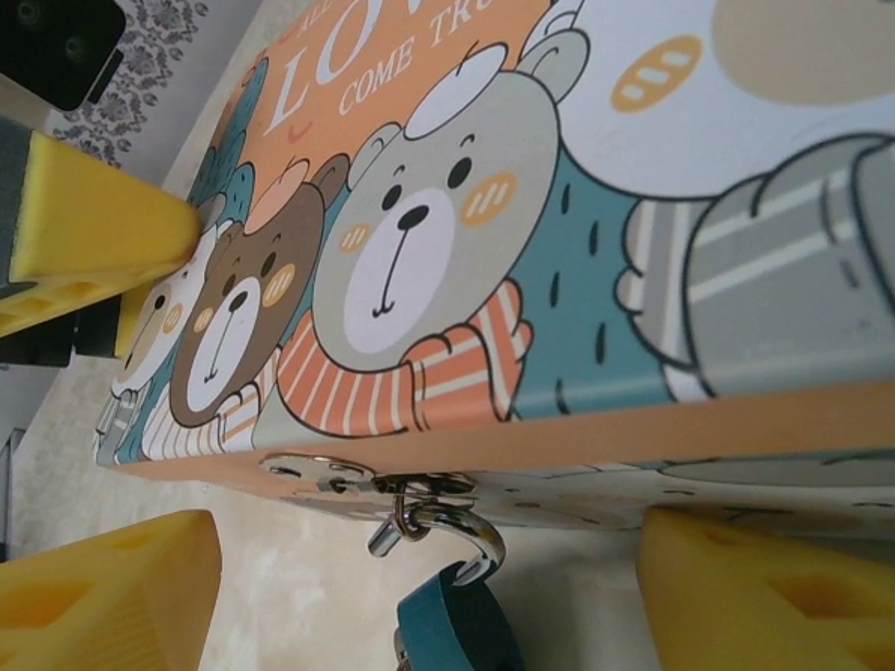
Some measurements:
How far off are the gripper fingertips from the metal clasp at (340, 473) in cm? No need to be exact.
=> Roughly 2 cm.
